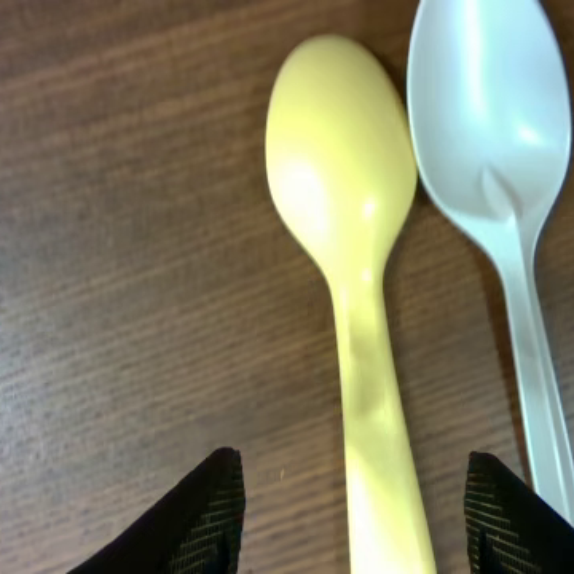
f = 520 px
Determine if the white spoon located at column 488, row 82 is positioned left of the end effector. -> no
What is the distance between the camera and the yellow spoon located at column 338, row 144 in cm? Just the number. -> 11.6
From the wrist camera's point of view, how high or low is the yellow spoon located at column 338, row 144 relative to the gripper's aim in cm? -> 5.2 up
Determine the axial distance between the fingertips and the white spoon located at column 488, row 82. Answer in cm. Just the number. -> 5.4
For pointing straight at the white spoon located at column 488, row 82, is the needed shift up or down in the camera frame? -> up
